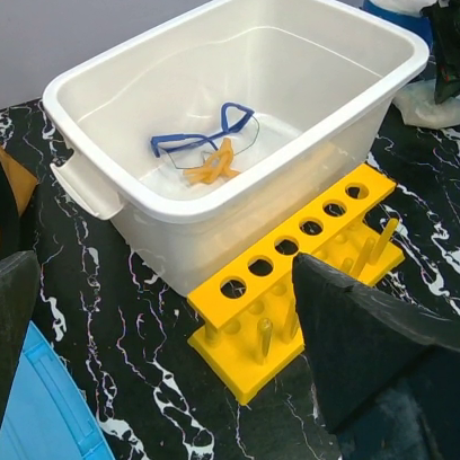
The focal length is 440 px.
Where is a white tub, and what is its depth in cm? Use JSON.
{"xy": [318, 65], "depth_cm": 52.5}
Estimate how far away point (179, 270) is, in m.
0.413
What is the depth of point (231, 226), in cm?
37.4
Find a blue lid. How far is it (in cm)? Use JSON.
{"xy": [50, 426], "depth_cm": 38.4}
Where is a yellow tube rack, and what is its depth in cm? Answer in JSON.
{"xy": [248, 341], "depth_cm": 41.1}
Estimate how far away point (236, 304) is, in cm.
35.5
